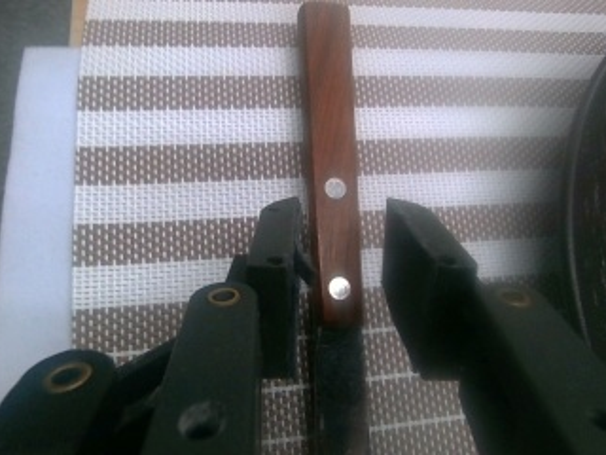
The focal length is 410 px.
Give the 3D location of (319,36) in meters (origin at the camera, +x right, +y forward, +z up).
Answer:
(0.005, 0.125, 0.058)

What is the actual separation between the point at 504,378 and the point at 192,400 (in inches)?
1.74

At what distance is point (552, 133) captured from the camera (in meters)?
0.14

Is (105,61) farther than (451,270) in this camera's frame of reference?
Yes

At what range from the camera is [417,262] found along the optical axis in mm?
81

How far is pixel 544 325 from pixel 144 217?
3.86 inches

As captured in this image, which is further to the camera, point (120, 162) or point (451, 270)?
point (120, 162)

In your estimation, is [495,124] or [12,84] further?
[12,84]

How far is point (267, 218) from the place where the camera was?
0.09 metres

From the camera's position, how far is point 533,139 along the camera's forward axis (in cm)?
13.7

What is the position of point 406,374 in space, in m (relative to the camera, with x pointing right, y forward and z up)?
(0.029, 0.114, -0.041)

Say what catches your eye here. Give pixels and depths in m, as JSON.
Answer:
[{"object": "knife", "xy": [334, 190], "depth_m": 0.102}, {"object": "striped placemat", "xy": [184, 143], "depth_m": 0.121}]

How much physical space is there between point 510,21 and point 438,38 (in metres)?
0.03

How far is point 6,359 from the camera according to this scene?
104 millimetres

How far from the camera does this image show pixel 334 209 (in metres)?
0.10

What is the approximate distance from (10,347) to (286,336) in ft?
0.26

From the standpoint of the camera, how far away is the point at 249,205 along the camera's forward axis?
0.391 ft

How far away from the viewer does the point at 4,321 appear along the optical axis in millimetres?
105
